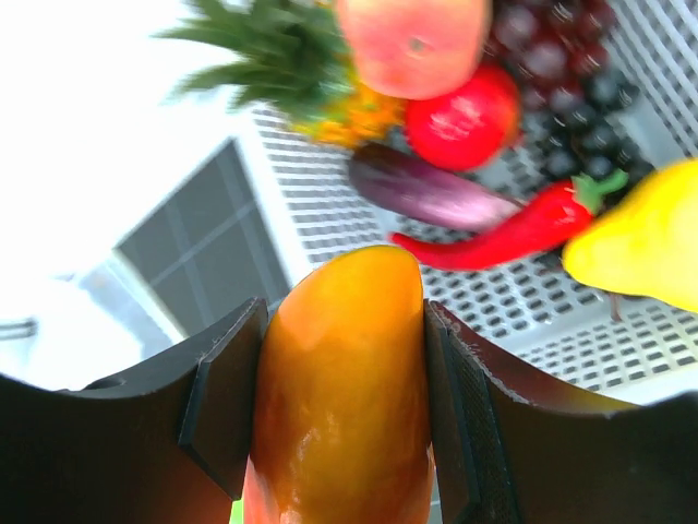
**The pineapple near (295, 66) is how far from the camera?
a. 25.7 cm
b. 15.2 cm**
a

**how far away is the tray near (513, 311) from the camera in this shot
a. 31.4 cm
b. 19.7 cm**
a

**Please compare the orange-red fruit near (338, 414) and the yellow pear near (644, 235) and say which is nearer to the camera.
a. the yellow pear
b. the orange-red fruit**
b

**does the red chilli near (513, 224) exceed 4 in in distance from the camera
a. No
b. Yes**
b

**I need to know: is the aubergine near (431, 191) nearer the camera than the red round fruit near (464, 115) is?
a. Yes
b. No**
b

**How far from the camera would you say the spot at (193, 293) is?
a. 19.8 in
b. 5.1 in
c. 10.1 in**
a

